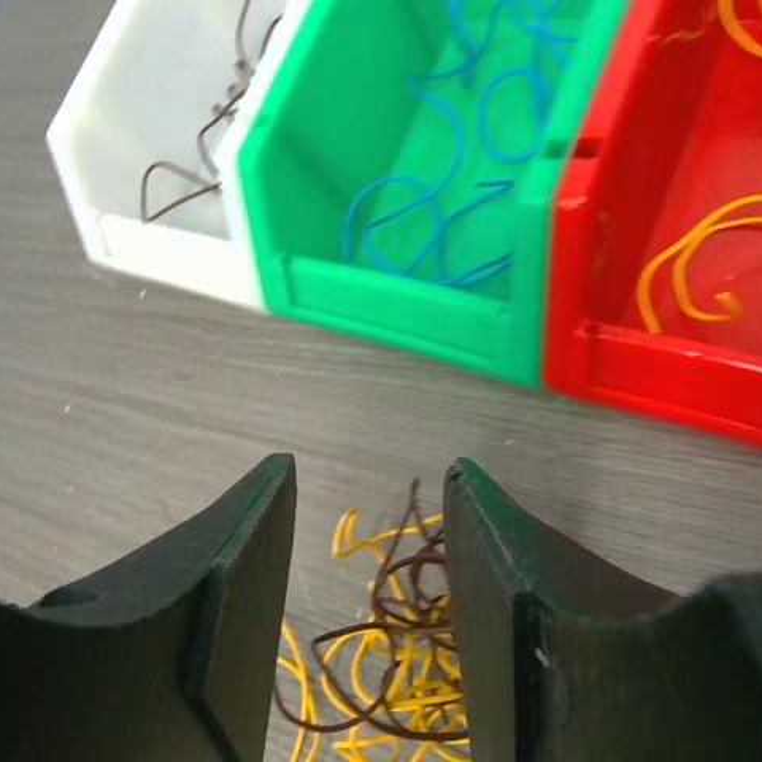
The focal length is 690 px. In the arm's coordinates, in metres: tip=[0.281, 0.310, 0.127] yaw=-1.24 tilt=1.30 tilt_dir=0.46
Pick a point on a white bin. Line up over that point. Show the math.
White bin: pixel (156, 78)
Where the gripper would land: (508, 550)
Offset right in the picture: about -0.141 m
Offset up in the picture: about 0.230 m
Picture right, in the arm's axes = (cos(yaw), sin(yaw)) = (cos(-1.24), sin(-1.24)) = (0.325, -0.946)
Picture up, in the arm's axes = (-sin(yaw), cos(yaw)) = (0.946, 0.325)
Move = offset right * picture right + offset up * picture up = -0.141 * (0.325, -0.946) + 0.230 * (0.946, 0.325) = (0.172, 0.208) m
Goal = tip + move = (0.281, 0.310) + (0.172, 0.208) = (0.453, 0.518) m
Distance to move = sqrt(0.172^2 + 0.208^2) = 0.270 m
Already lined up (within 0.02 m)? 0.270 >= 0.02, so no
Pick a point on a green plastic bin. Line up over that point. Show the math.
Green plastic bin: pixel (346, 130)
Where the gripper would land: (508, 550)
Offset right in the picture: about -0.041 m
Offset up in the picture: about 0.165 m
Picture right, in the arm's axes = (cos(yaw), sin(yaw)) = (cos(-1.24), sin(-1.24)) = (0.325, -0.946)
Picture up, in the arm's axes = (-sin(yaw), cos(yaw)) = (0.946, 0.325)
Move = offset right * picture right + offset up * picture up = -0.041 * (0.325, -0.946) + 0.165 * (0.946, 0.325) = (0.143, 0.092) m
Goal = tip + move = (0.281, 0.310) + (0.143, 0.092) = (0.424, 0.402) m
Distance to move = sqrt(0.143^2 + 0.092^2) = 0.170 m
Already lined up (within 0.02 m)? 0.170 >= 0.02, so no
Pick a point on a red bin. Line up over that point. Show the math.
Red bin: pixel (707, 134)
Where the gripper would land: (508, 550)
Offset right in the picture: about 0.090 m
Offset up in the picture: about 0.145 m
Picture right, in the arm's axes = (cos(yaw), sin(yaw)) = (cos(-1.24), sin(-1.24)) = (0.325, -0.946)
Picture up, in the arm's axes = (-sin(yaw), cos(yaw)) = (0.946, 0.325)
Move = offset right * picture right + offset up * picture up = 0.090 * (0.325, -0.946) + 0.145 * (0.946, 0.325) = (0.166, -0.038) m
Goal = tip + move = (0.281, 0.310) + (0.166, -0.038) = (0.447, 0.272) m
Distance to move = sqrt(0.166^2 + (-0.038)^2) = 0.170 m
Already lined up (within 0.02 m)? 0.170 >= 0.02, so no
